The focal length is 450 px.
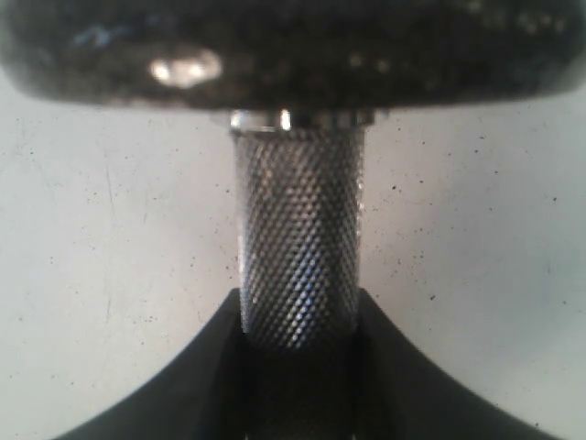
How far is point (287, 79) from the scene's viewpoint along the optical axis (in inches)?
2.39

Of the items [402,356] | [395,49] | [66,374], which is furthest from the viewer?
[66,374]

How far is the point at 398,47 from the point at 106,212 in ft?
0.451

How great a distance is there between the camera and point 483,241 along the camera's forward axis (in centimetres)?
16.9

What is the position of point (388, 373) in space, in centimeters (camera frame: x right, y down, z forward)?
(1.6, 2.9, 7.7)

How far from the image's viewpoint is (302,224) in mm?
81

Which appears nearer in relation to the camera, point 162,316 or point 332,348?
point 332,348

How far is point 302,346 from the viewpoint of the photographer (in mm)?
86

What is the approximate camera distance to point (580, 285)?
6.64 inches

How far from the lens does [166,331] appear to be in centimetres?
16.7

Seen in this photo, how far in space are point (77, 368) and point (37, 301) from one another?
2.9 centimetres

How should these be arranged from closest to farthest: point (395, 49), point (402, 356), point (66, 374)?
point (395, 49) < point (402, 356) < point (66, 374)

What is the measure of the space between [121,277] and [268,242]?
104mm

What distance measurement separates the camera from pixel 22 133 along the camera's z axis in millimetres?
167

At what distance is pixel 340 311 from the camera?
3.48 inches

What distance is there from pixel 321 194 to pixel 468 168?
109mm

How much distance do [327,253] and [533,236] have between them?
0.120m

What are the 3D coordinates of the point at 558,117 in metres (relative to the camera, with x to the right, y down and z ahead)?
(0.100, -0.031, 0.171)

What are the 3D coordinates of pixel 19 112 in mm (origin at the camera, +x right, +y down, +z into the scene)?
(-100, -32, 167)

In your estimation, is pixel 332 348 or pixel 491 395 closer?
pixel 332 348

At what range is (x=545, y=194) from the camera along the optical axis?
170mm

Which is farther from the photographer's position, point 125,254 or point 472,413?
point 125,254

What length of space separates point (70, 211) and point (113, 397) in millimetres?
70
